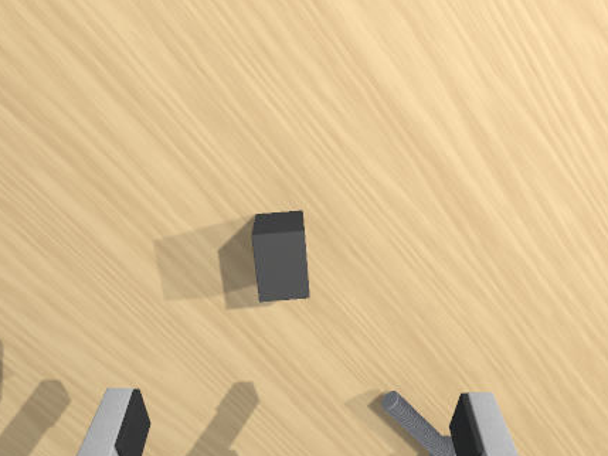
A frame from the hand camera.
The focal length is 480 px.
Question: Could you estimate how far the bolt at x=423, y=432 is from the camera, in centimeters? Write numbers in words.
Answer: Twenty-six centimetres

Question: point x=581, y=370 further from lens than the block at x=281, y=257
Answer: Yes

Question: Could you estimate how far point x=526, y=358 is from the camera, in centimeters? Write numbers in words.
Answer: Twenty-six centimetres

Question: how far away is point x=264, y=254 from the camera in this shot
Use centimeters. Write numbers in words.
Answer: Twenty-one centimetres

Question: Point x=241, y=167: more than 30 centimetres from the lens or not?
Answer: No

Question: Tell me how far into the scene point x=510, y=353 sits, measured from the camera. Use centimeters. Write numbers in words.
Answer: Twenty-six centimetres

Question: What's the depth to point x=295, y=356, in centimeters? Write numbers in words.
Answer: Twenty-six centimetres

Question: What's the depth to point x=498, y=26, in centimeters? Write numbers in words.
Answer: Twenty-one centimetres

